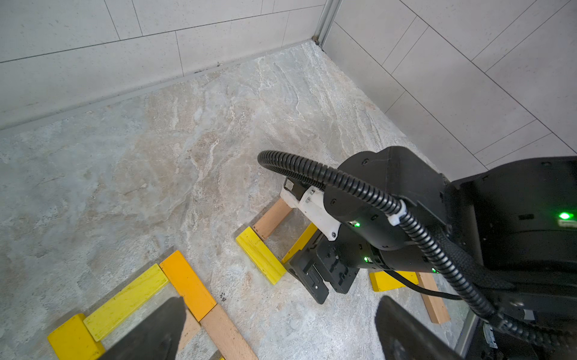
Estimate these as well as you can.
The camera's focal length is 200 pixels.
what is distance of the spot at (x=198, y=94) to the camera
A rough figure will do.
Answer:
Approximately 42 centimetres.
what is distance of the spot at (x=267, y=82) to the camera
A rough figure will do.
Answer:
Approximately 49 centimetres.
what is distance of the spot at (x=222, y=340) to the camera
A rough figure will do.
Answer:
Approximately 26 centimetres.
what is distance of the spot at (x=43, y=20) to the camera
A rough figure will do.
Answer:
Approximately 27 centimetres.
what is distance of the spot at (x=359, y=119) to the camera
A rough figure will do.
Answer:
Approximately 53 centimetres.
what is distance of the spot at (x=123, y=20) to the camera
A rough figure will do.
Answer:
Approximately 32 centimetres.
